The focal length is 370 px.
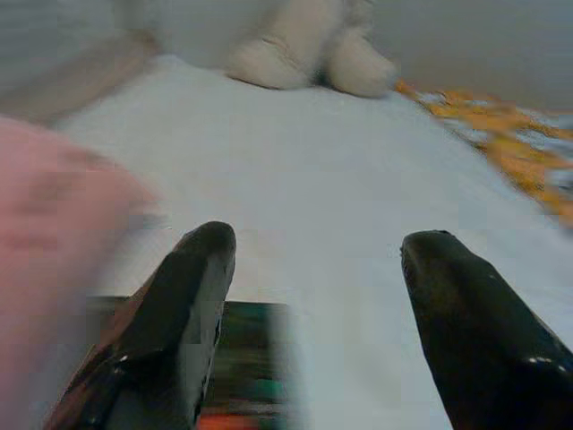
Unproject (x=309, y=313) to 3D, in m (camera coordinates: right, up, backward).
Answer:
(0.015, -0.086, -0.324)

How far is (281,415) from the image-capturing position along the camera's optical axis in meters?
0.24

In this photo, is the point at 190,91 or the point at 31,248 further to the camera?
the point at 190,91

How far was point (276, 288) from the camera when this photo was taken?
13.57 inches

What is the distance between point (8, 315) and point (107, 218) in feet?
0.38

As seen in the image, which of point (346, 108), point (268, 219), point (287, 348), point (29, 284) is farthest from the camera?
point (346, 108)

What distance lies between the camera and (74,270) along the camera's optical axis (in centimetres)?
24.5

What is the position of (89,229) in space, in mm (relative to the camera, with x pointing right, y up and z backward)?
(-153, -10, -273)

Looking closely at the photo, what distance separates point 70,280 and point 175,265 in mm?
209

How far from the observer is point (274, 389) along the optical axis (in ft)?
0.82

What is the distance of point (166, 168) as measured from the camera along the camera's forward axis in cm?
52.0

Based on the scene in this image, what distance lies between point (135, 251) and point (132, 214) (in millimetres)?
40

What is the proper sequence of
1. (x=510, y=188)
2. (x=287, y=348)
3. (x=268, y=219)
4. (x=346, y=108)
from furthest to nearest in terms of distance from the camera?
(x=346, y=108)
(x=510, y=188)
(x=268, y=219)
(x=287, y=348)

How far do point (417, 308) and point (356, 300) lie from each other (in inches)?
10.45

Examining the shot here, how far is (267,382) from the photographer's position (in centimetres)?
25.4

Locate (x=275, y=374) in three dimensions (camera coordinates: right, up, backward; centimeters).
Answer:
(-1.2, -11.3, -26.2)

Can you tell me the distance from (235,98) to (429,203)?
0.54 metres

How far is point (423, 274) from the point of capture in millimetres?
88

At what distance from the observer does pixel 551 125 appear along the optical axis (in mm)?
1114

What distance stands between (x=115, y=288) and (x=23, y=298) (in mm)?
105

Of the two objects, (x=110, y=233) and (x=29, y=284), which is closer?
(x=29, y=284)

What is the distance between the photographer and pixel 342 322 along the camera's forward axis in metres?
0.32
